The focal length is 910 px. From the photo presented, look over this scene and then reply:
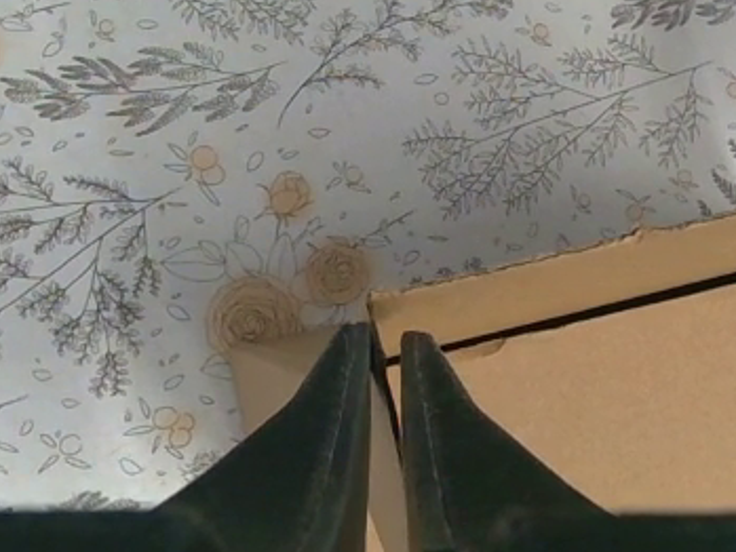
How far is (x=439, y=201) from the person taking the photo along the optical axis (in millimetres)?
403

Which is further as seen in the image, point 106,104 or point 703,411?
point 106,104

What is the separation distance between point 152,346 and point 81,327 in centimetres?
2.9

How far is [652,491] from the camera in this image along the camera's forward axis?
21.7 centimetres

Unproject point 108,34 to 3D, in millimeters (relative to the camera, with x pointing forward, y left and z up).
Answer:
(376, 107, 101)

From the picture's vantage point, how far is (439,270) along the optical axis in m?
0.40

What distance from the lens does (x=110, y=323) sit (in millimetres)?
366

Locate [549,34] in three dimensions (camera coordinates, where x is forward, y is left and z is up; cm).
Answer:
(42.4, -8.7, 11.5)

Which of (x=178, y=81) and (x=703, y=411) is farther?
(x=178, y=81)

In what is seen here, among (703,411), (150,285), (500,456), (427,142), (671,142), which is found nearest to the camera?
(500,456)

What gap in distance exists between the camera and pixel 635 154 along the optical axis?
1.407 feet

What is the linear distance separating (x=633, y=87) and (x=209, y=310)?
22.8 centimetres

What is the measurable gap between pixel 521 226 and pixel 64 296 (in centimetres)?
19.8

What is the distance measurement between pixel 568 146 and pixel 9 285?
0.25 m

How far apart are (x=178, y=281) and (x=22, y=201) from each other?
0.224ft

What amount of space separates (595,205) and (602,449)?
227 mm

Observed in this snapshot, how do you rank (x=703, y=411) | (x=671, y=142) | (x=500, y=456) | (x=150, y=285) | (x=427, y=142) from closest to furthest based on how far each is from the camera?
(x=500, y=456), (x=703, y=411), (x=150, y=285), (x=427, y=142), (x=671, y=142)

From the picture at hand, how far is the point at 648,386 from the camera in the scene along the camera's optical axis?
214 mm

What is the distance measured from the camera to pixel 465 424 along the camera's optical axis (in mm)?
103

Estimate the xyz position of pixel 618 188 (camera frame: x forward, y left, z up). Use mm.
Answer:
(425, -119, 42)

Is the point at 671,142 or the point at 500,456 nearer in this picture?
the point at 500,456

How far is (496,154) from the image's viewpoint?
412mm

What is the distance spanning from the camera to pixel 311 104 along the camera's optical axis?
1.290 feet
